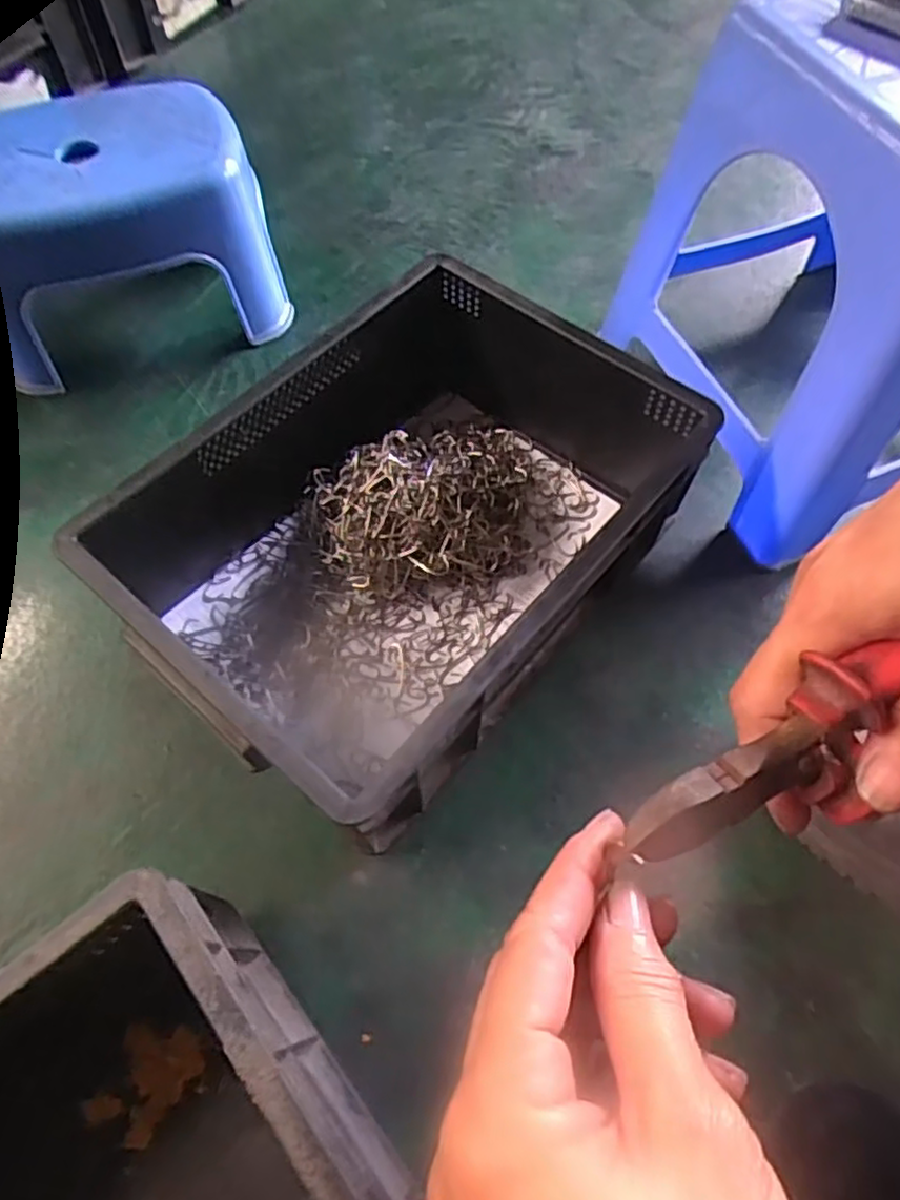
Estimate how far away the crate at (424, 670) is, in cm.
48.2
